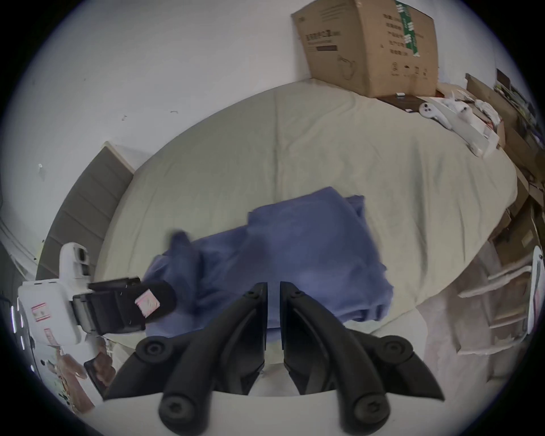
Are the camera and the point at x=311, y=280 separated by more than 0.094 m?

Yep

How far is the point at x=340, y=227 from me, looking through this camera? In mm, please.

191 mm

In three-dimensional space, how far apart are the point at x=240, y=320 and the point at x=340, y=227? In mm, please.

165 mm

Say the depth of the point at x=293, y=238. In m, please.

0.200 m

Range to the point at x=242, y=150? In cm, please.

43.6 cm

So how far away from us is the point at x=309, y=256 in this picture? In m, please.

0.181 m

